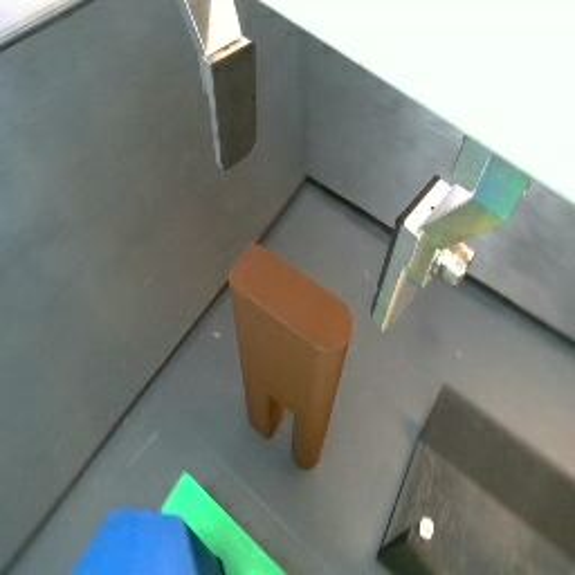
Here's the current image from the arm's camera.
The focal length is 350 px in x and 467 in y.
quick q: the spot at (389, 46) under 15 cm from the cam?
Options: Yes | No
Yes
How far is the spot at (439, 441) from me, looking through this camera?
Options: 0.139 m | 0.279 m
0.279 m
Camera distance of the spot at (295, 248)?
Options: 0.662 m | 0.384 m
0.384 m
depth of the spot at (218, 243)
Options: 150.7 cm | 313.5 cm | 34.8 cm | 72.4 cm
34.8 cm
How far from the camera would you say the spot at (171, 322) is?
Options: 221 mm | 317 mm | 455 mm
317 mm
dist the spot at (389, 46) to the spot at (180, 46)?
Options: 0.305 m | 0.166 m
0.305 m
